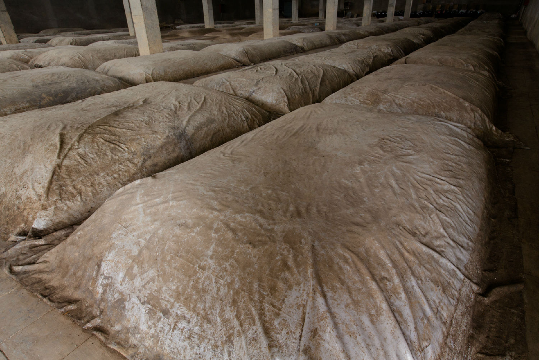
**Question:** distance from camera to the wrinkled fabric cover at x=430, y=97 in feet? Leave out the unit.
**Answer:** 13.4

**Question:** Is the point at x=416, y=230 or is the point at x=66, y=165 the farther one from the camera?
**Answer:** point at x=66, y=165

**Question:** Give me the range from the camera to the point at x=203, y=205. (Unit: feet) Leave out the unit.
**Answer:** 8.0

**Question:** Compute the depth of the point at x=327, y=292 in camera coordinates. (Unit: feet) Leave out the unit.
**Answer:** 6.9

**Question:** Please estimate how far the wrinkled fabric cover at x=430, y=97 lies from the point at x=416, y=230. (Unit: feet) Leave out the unit.
**Answer:** 7.7

**Question:** what's the real distance the point at x=203, y=205 to the point at x=66, y=165
(Unit: feet) Leave out the unit.
**Answer:** 5.7

